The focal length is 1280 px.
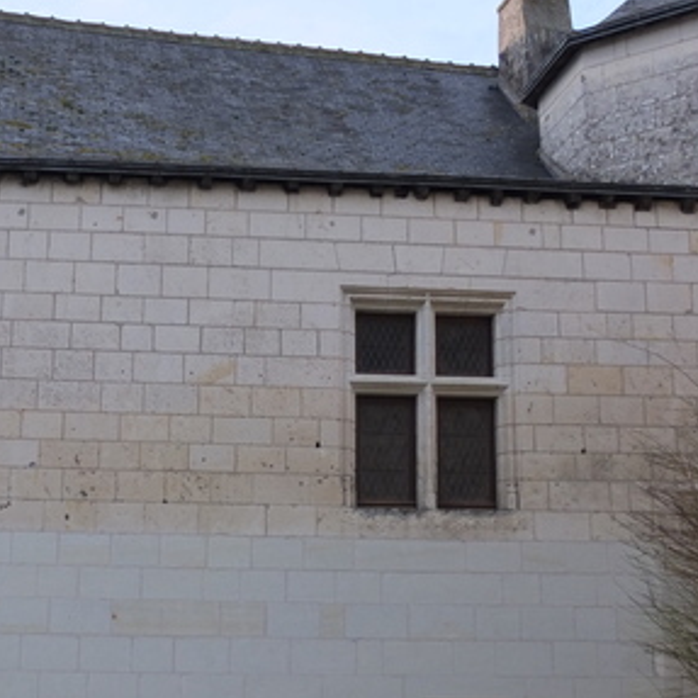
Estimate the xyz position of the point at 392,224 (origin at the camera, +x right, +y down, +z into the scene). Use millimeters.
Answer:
(342, -985, 10305)

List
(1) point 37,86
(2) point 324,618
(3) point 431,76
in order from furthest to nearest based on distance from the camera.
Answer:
(3) point 431,76, (1) point 37,86, (2) point 324,618

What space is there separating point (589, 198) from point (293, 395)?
294 cm

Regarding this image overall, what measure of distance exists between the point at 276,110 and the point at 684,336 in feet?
14.1

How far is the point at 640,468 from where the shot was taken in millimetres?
10075

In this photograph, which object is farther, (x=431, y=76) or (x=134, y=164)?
(x=431, y=76)

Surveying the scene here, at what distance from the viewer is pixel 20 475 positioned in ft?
30.5

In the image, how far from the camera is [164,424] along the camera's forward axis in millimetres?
9560

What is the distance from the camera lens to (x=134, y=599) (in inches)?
363

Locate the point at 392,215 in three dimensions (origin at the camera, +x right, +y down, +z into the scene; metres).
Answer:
(0.34, -1.06, 10.33)

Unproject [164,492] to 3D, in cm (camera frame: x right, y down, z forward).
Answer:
(-138, 107, 945)

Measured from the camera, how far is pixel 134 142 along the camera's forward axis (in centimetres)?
1078

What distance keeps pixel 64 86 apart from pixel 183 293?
9.83 feet

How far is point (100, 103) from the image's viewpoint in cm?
1146

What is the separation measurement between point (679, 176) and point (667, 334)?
175cm

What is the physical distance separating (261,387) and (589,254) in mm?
2895

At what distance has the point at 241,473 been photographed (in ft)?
31.4

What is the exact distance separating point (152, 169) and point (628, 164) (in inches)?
172

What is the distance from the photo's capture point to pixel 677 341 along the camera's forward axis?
34.1ft

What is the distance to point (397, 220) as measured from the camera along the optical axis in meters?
10.3

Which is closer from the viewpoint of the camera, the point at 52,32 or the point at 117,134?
the point at 117,134

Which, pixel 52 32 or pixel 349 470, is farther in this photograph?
pixel 52 32

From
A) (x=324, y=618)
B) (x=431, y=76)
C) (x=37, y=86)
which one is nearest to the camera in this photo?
(x=324, y=618)
